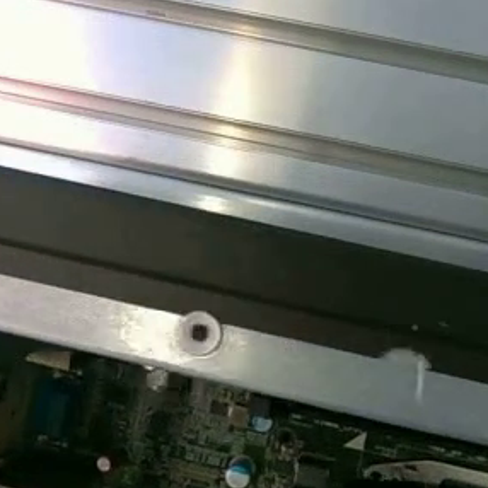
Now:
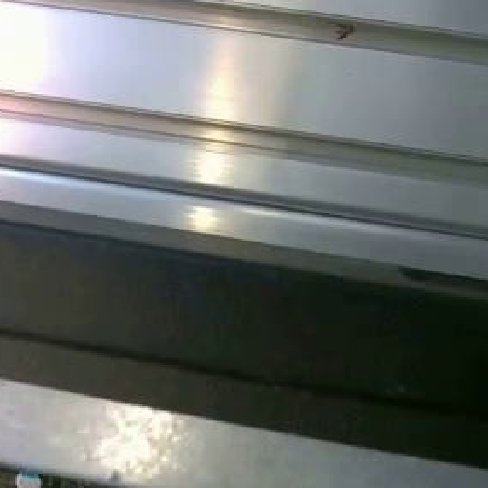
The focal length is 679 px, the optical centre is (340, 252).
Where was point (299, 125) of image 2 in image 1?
[474, 160]
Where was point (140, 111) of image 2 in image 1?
[328, 139]
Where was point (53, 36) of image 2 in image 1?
[250, 65]
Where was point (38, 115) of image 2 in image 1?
[231, 137]
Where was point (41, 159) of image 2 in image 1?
[233, 178]
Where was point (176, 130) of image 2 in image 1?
[360, 158]
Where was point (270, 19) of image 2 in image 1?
[451, 62]
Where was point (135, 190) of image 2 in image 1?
[320, 211]
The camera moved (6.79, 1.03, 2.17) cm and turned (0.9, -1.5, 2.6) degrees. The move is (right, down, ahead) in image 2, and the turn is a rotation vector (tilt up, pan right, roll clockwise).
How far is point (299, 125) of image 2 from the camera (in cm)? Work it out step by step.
Same point in image 1: (474, 160)
Lens distortion: small
Without the rotation = (474, 160) rotated by (-0.9, 1.5, -2.6) degrees = (488, 164)
Parallax in x = 488 - 299 = 189 px
Pixels from centre = 488 - 340 = 148 px
Depth = (focal length * move right - pixels from centre * move ahead) / parallax = (679 * 6.79 - 148 * 2.17) / 189 = (4610.41 - 321.16) / 189 = 4289.25 / 189 = 22.7 cm
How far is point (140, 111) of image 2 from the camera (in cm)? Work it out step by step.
Same point in image 1: (328, 139)
Lens distortion: small
Without the rotation = (328, 139) rotated by (-0.9, 1.5, -2.6) degrees = (341, 150)
Parallax in x = 341 - 140 = 201 px
Pixels from centre = 341 - 340 = 1 px
Depth = (focal length * move right - pixels from centre * move ahead) / parallax = (679 * 6.79 - 1 * 2.17) / 201 = (4610.41 - 2.17) / 201 = 4608.24 / 201 = 22.9 cm
